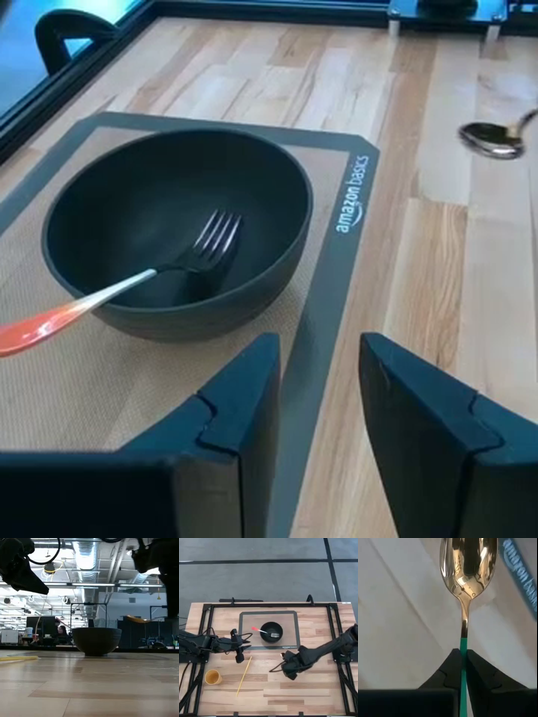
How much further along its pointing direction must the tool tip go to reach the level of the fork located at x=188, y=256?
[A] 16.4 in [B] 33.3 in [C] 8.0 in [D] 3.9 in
C
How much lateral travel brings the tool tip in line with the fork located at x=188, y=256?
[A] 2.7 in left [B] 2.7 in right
A
